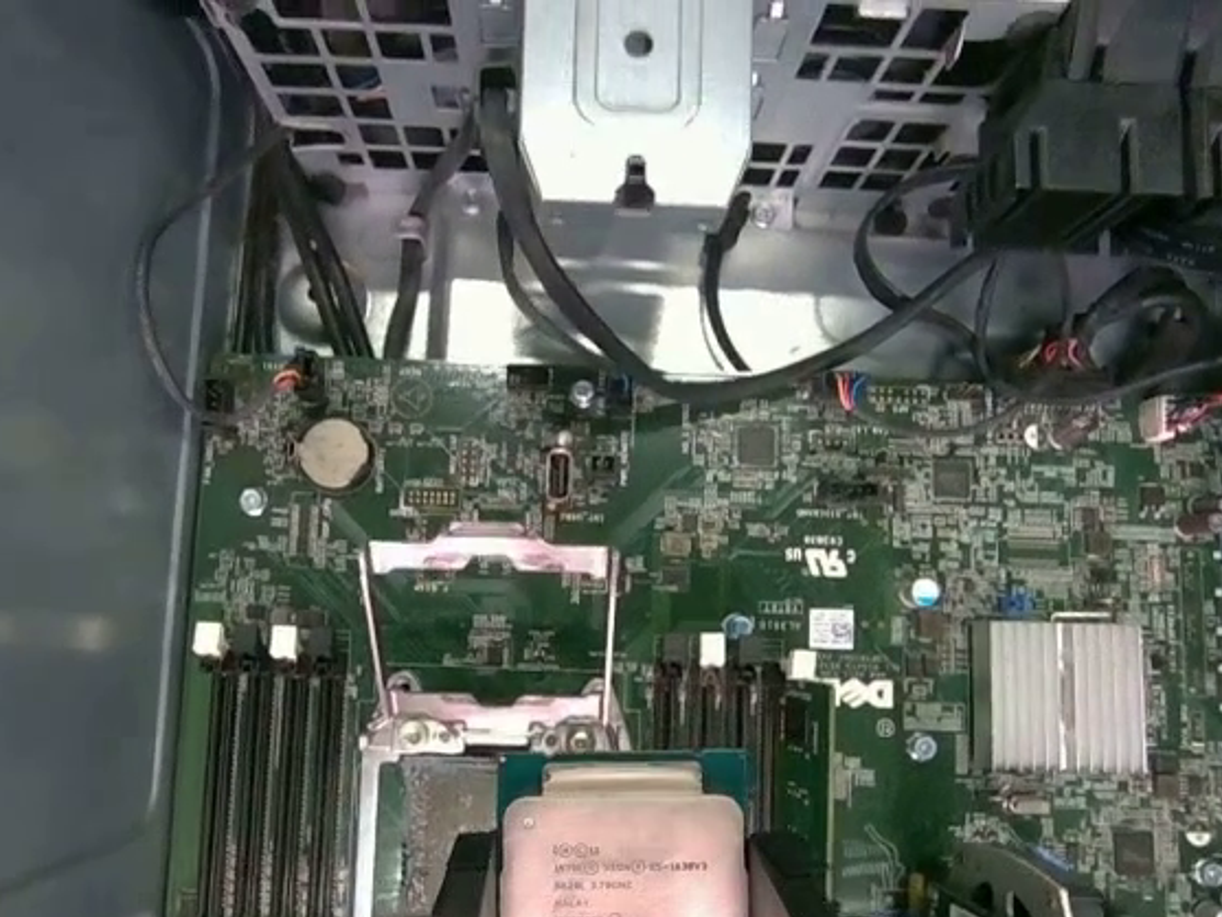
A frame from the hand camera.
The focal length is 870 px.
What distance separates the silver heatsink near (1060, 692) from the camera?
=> 24.0 centimetres
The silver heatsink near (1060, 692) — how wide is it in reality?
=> 4.7 centimetres
